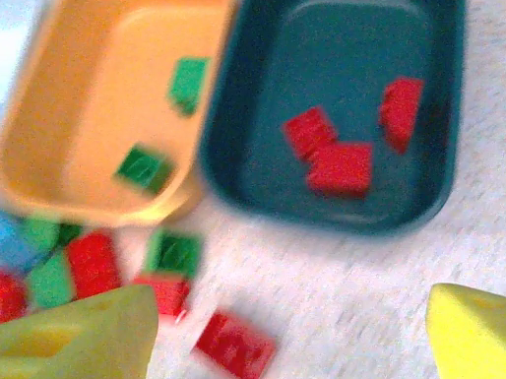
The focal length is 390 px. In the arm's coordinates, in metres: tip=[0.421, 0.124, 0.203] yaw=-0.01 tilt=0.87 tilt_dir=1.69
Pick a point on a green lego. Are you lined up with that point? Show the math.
Green lego: at (172, 250)
Going straight down, the gripper lands at: (333, 317)
Gap right in the image ~ -0.115 m
Gap up in the image ~ 0.048 m
Image right, in the arm's axes = (cos(yaw), sin(yaw)) = (cos(-0.01), sin(-0.01)) = (1.000, -0.010)
Image up, in the arm's axes = (-sin(yaw), cos(yaw)) = (0.010, 1.000)
Move = gap right * image right + gap up * image up = -0.115 * (1.000, -0.010) + 0.048 * (0.010, 1.000) = (-0.115, 0.049) m
New position = tip + move = (0.421, 0.124) + (-0.115, 0.049) = (0.306, 0.173) m
Length of the move = sqrt((-0.115)**2 + 0.049**2) = 0.125 m
Lined up (within 0.02 m)? 0.125 >= 0.02, so no
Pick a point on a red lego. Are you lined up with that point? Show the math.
Red lego: at (229, 341)
Going straight down, the gripper lands at: (333, 317)
Gap right in the image ~ -0.068 m
Gap up in the image ~ -0.014 m
Image right, in the arm's axes = (cos(yaw), sin(yaw)) = (cos(-0.01), sin(-0.01)) = (1.000, -0.010)
Image up, in the arm's axes = (-sin(yaw), cos(yaw)) = (0.010, 1.000)
Move = gap right * image right + gap up * image up = -0.068 * (1.000, -0.010) + (-0.014) * (0.010, 1.000) = (-0.068, -0.013) m
New position = tip + move = (0.421, 0.124) + (-0.068, -0.013) = (0.353, 0.111) m
Length of the move = sqrt((-0.068)**2 + (-0.013)**2) = 0.069 m
Lined up (within 0.02 m)? 0.069 >= 0.02, so no
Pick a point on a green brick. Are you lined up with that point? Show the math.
Green brick: at (183, 94)
Going straight down, the gripper lands at: (333, 317)
Gap right in the image ~ -0.111 m
Gap up in the image ~ 0.170 m
Image right, in the arm's axes = (cos(yaw), sin(yaw)) = (cos(-0.01), sin(-0.01)) = (1.000, -0.010)
Image up, in the arm's axes = (-sin(yaw), cos(yaw)) = (0.010, 1.000)
Move = gap right * image right + gap up * image up = -0.111 * (1.000, -0.010) + 0.170 * (0.010, 1.000) = (-0.109, 0.171) m
New position = tip + move = (0.421, 0.124) + (-0.109, 0.171) = (0.312, 0.295) m
Length of the move = sqrt((-0.109)**2 + 0.171**2) = 0.203 m
Lined up (within 0.02 m)? 0.203 >= 0.02, so no
